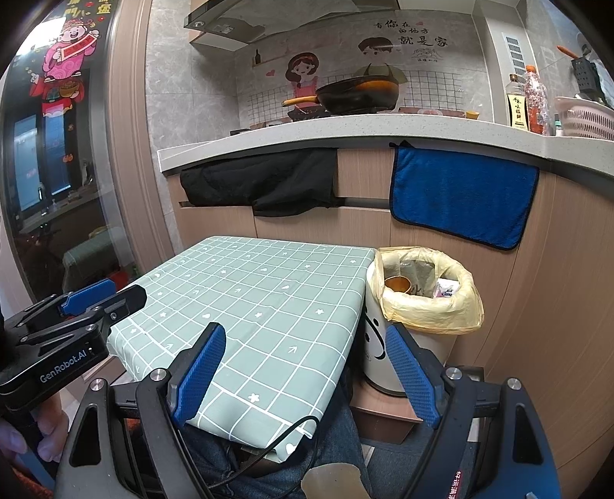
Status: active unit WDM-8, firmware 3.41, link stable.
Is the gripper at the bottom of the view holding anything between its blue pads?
No, the gripper is open and isn't holding anything.
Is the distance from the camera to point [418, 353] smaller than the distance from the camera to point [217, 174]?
yes
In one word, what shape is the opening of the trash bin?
Round
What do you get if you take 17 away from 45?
28
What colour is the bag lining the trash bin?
Pale yellow
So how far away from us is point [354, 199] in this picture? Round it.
about 60cm
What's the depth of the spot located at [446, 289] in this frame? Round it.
about 43cm
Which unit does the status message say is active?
The active unit is WDM-8.
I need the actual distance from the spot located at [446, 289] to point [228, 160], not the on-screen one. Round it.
about 73cm
